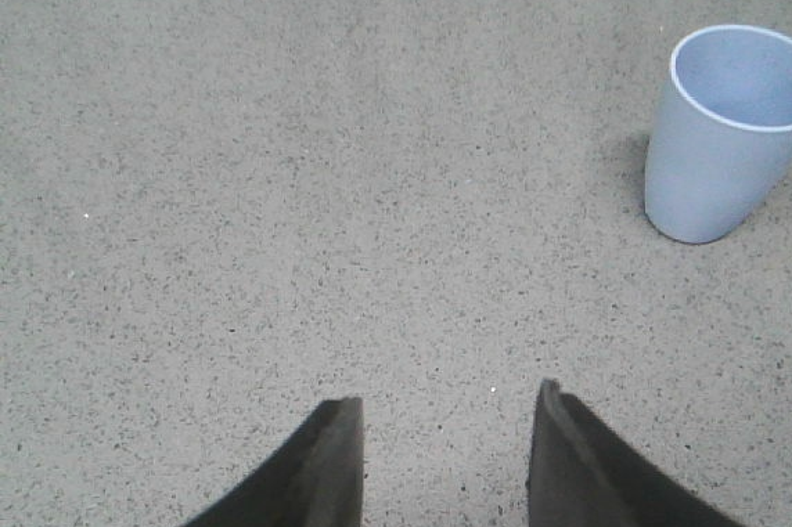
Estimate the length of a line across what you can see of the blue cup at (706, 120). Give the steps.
Actual size ≈ 7.5 cm
Edge pixels: (664, 91), (783, 174)
Apparent size = √((783 - 664)² + (174 - 91)²) = 145 px
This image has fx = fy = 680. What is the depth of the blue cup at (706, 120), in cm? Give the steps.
Depth = focal length · actual size / apparent size = 680 · 7.5 / 145 = 35.2 cm
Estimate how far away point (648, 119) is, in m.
0.472
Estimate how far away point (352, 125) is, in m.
0.471
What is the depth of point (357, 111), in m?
0.478
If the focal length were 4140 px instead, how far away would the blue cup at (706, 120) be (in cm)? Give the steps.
Depth = focal length · actual size / apparent size = 4140 · 7.5 / 145 = 214.1 cm
